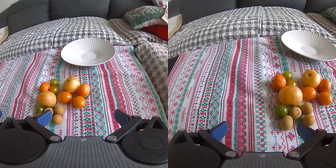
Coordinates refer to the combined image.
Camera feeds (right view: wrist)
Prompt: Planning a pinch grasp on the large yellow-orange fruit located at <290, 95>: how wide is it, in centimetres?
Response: 5.0

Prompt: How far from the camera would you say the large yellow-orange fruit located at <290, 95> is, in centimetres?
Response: 20.3

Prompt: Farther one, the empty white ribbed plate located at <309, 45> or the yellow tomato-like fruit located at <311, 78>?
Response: empty white ribbed plate

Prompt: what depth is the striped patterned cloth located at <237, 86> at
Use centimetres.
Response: 26.4

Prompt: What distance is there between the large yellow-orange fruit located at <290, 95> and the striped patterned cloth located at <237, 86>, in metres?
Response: 0.135

